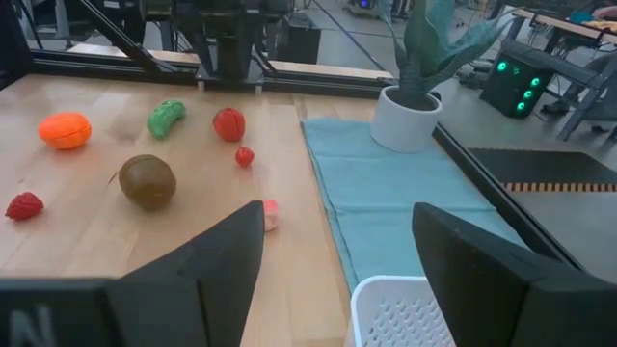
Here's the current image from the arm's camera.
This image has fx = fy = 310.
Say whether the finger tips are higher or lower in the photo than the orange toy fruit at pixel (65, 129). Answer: lower
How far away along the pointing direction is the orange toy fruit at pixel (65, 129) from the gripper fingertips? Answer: about 0.273 meters
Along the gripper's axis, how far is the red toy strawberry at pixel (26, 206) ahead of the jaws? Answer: about 0.168 meters
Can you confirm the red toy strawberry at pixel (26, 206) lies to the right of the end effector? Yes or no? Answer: no
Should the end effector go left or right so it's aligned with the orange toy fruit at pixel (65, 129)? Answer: left
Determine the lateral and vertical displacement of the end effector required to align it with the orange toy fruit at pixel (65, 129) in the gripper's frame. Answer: left 0.305 meters, down 0.029 meters
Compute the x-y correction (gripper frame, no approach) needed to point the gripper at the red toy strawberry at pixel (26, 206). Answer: left 0.277 meters, down 0.080 meters
